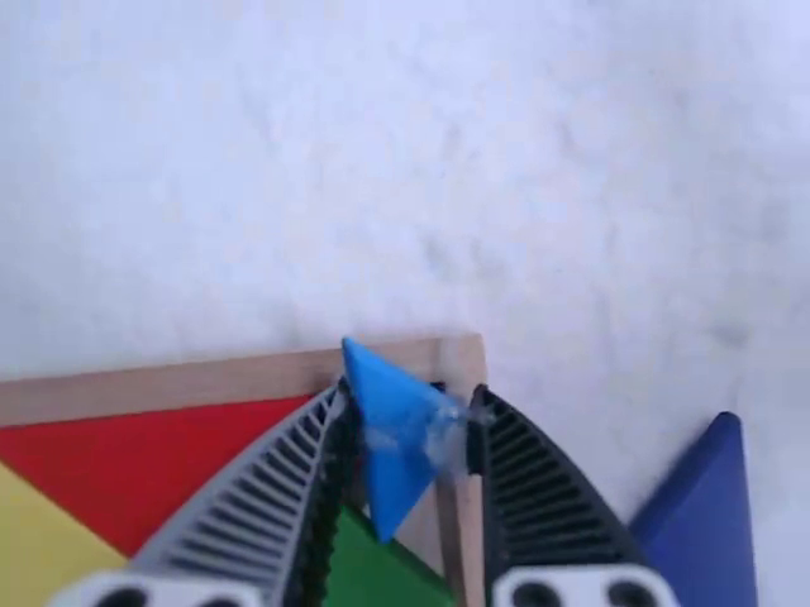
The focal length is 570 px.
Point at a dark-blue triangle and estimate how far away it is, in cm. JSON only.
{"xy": [703, 505], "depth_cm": 13.1}
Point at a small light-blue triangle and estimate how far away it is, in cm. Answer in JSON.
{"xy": [395, 423], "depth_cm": 11.4}
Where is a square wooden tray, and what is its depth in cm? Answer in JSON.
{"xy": [458, 354], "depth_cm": 12.7}
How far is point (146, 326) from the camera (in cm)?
12.9
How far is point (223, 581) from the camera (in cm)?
7.6
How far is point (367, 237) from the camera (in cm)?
13.3
